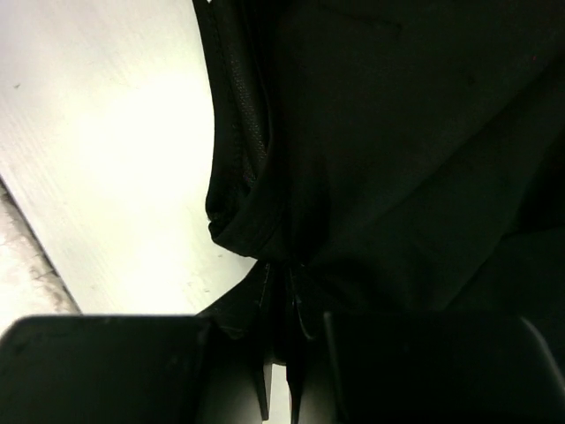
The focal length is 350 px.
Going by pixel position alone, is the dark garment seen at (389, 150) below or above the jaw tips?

above

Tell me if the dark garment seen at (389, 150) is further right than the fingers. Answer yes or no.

yes

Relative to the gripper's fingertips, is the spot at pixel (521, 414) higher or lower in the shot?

lower

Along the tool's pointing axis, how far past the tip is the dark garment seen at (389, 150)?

49 mm

